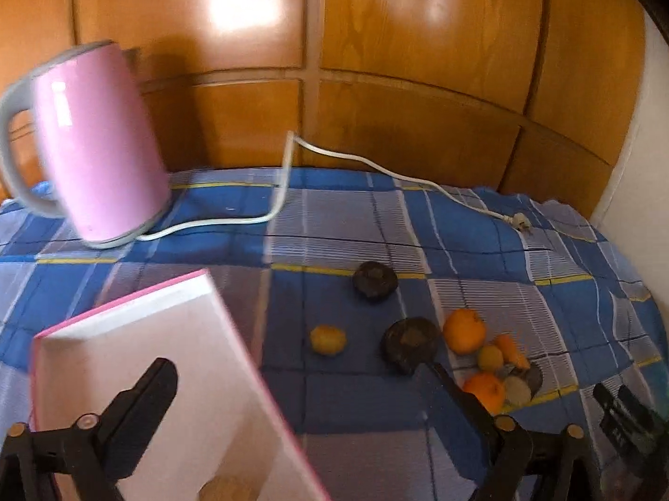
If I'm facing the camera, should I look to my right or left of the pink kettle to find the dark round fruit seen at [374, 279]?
Left
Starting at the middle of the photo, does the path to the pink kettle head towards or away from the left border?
Towards
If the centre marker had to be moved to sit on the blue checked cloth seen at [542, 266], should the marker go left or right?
Right
